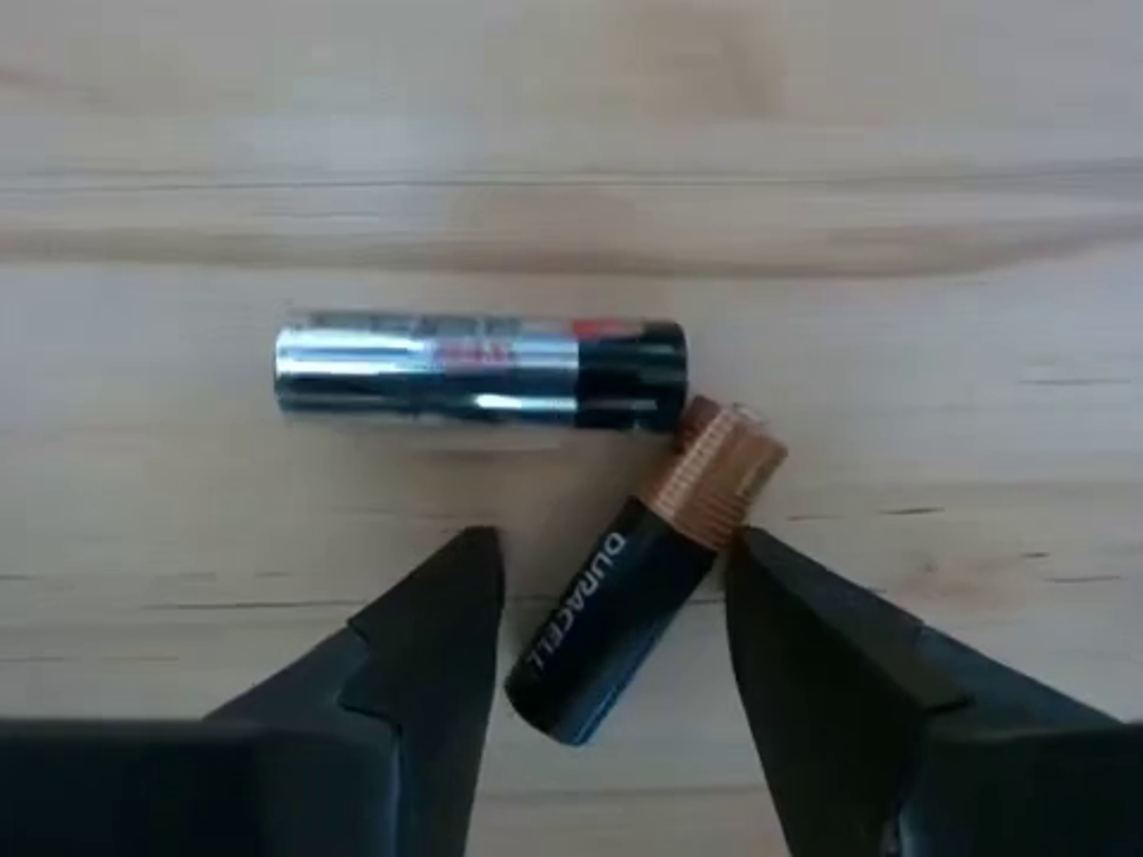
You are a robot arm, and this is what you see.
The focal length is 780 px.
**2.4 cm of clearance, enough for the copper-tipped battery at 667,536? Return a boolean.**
True

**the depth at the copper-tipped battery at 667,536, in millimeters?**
93 mm

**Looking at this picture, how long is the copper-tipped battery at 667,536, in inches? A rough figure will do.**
2 in

